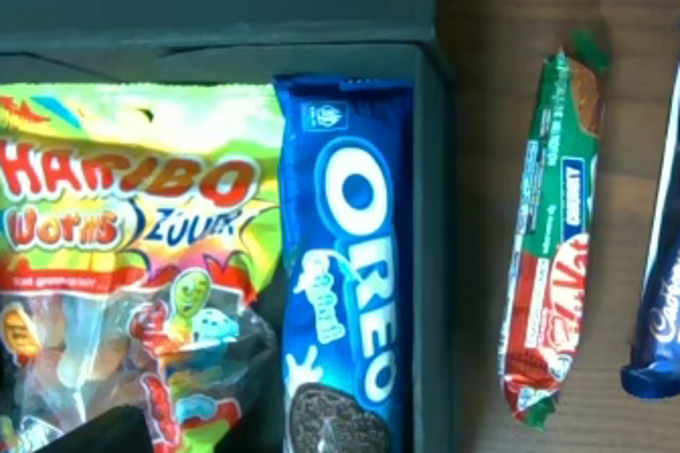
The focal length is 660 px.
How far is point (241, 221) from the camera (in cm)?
25.0
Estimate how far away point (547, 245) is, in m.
0.230
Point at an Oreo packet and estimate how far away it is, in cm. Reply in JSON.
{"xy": [347, 148], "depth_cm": 22.5}
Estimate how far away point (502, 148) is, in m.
0.258
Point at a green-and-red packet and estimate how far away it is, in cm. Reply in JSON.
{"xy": [557, 180], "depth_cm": 22.7}
